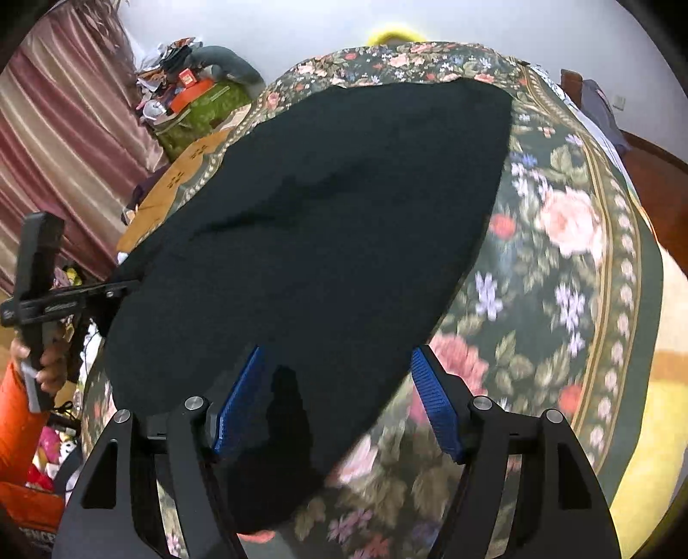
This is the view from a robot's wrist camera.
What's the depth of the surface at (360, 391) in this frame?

Close to 12.7 centimetres.

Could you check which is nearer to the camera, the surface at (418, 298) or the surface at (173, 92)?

That's the surface at (418, 298).

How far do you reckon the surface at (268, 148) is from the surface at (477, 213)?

Straight line: 22.5 centimetres.

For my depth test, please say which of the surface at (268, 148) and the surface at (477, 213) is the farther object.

I'd go with the surface at (268, 148).

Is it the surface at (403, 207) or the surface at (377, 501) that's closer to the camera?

The nearer one is the surface at (377, 501).

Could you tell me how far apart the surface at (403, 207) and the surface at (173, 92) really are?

They're about 182.1 centimetres apart.

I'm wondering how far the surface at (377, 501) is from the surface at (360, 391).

roughly 6.1 centimetres

